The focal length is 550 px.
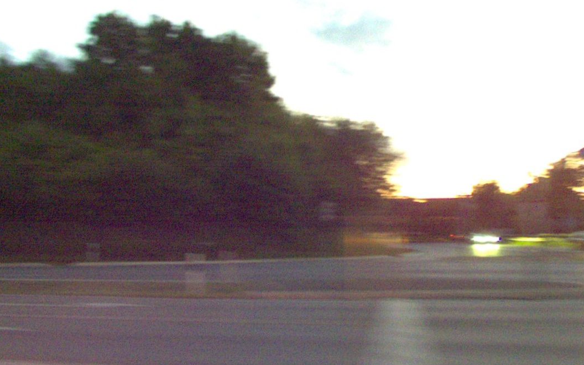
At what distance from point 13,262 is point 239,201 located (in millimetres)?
13864

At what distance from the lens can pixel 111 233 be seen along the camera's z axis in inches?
1302

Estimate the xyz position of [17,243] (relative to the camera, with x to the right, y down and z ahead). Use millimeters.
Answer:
(-16243, 3507, 32087)

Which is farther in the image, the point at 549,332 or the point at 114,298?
the point at 114,298

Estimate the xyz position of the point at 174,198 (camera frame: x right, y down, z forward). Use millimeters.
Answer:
(-7201, 976, 33565)

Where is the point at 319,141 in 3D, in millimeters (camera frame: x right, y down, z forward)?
(2753, -3927, 55772)

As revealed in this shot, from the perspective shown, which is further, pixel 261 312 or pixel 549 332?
pixel 261 312

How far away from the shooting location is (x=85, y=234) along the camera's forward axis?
32761mm

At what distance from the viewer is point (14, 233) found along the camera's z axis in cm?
3287

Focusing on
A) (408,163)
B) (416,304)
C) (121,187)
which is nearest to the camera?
(416,304)

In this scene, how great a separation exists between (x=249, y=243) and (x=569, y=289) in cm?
2332

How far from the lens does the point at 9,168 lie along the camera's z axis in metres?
34.6

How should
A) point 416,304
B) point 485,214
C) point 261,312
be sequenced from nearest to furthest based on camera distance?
point 261,312 → point 416,304 → point 485,214

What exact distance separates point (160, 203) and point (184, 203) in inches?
60.2

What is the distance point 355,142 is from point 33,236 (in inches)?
1051

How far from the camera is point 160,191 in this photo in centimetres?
3364

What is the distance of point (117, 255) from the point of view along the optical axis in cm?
3165

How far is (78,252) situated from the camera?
104 ft

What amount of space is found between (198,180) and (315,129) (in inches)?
760

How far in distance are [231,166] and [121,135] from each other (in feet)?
30.0

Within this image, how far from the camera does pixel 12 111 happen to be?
42.2 m

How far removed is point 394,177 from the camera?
161 ft

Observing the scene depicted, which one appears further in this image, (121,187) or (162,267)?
(121,187)
